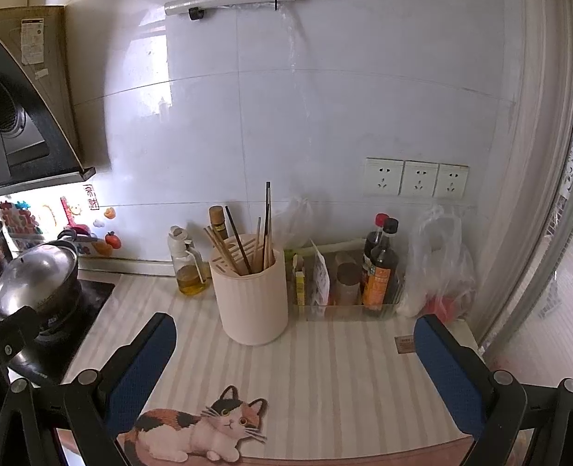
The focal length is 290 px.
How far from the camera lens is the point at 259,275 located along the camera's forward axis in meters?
0.495

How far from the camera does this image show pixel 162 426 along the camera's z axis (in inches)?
16.37

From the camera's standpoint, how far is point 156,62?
1.584ft

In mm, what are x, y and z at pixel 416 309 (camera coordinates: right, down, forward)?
(297, 177, 596)

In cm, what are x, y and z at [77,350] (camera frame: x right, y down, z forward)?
(-53.0, 29.3, 53.4)

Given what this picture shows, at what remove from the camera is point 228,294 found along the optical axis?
516mm

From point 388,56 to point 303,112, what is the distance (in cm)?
21.1

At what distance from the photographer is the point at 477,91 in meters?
0.473

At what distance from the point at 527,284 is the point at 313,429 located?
576 millimetres

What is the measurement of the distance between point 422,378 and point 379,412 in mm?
124

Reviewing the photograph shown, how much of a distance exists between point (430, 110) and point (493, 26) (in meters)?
0.278

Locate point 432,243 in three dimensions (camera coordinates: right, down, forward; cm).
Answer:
(30.7, 2.3, 54.8)

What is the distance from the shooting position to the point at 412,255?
21.85 inches

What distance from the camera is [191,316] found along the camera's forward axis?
659 mm

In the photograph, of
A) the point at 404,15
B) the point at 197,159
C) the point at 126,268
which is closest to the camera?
the point at 404,15

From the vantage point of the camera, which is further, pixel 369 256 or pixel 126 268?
pixel 126 268

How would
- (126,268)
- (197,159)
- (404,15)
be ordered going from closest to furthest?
(404,15)
(197,159)
(126,268)

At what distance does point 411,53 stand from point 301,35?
0.224 m

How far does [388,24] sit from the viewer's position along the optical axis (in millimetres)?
424

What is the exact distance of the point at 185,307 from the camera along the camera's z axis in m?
0.687

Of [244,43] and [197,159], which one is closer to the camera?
[244,43]

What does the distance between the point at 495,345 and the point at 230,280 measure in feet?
2.382

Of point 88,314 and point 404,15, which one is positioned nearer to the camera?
point 404,15
